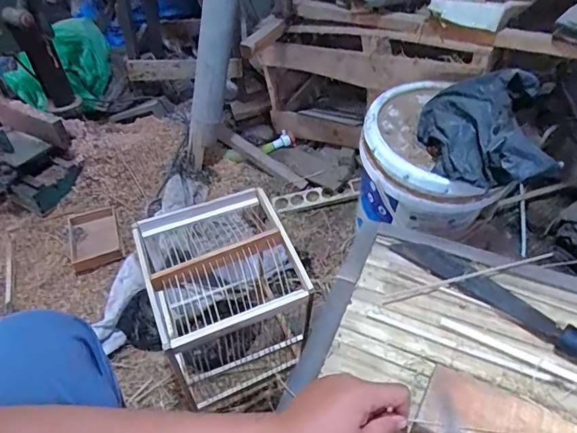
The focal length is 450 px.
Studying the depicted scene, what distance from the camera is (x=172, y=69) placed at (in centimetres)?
141.9

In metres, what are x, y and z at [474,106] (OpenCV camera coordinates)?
(0.337, -0.200, 0.811)

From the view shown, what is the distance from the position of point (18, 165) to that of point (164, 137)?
0.434 meters

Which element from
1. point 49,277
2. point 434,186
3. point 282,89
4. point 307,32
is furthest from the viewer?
point 282,89

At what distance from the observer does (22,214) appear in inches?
46.85

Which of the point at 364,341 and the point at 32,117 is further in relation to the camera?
the point at 32,117

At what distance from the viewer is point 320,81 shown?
58.65 inches

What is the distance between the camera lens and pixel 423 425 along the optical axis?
0.472 meters

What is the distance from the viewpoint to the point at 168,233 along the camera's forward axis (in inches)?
39.96

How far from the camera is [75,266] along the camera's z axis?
106.9 cm

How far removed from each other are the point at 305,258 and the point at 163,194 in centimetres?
40.3

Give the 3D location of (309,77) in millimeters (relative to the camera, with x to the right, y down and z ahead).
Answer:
(67, -449, 1438)

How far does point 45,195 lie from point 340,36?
0.863 metres

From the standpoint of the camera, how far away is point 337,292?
61.4 centimetres

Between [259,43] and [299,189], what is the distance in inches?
15.93

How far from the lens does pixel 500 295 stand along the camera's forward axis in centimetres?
60.1

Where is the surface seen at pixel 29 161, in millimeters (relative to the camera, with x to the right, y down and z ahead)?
(-638, -135, 1101)

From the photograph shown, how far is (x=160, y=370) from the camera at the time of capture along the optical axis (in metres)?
0.913

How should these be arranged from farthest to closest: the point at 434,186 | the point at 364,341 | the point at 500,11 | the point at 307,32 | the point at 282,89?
the point at 282,89 > the point at 307,32 > the point at 500,11 > the point at 434,186 > the point at 364,341

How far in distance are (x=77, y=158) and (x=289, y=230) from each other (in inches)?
23.60

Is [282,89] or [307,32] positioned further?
[282,89]

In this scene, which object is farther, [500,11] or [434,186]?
[500,11]

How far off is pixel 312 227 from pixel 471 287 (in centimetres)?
64.6
